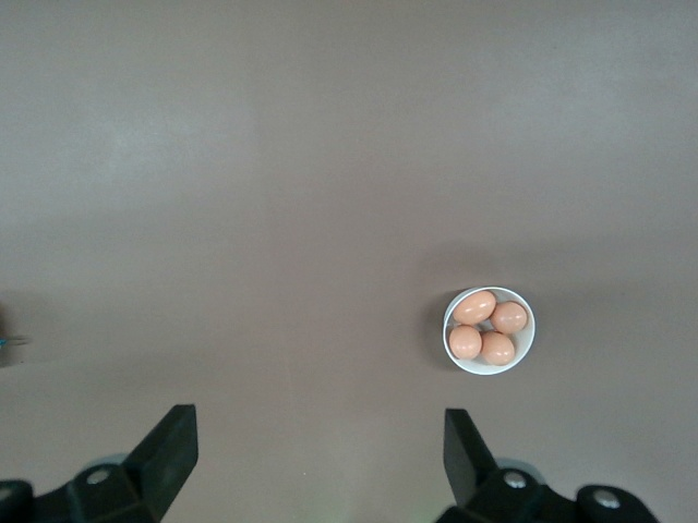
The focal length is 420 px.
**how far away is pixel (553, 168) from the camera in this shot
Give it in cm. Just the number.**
54.0

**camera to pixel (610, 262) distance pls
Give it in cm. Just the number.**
56.7

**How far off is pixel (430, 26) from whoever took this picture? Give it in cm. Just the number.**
50.3

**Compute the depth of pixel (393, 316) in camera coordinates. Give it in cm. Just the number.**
57.7

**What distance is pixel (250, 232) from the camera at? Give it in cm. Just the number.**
54.9

